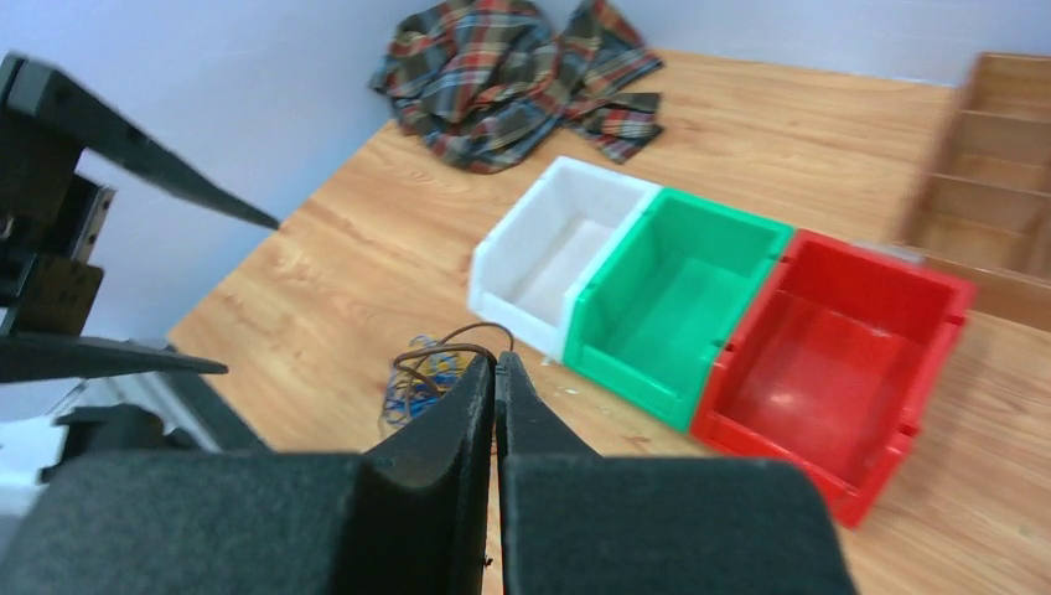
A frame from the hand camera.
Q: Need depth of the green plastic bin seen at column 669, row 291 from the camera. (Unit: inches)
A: about 20.1 inches
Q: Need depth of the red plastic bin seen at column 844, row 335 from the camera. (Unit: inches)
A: about 17.2 inches
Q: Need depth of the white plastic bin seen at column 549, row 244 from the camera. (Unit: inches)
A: about 23.0 inches
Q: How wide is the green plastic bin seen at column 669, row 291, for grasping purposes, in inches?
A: about 4.6 inches
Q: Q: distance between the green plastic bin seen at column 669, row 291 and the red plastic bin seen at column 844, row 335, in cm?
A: about 14.9 centimeters
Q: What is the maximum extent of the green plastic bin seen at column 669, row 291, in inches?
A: about 7.1 inches
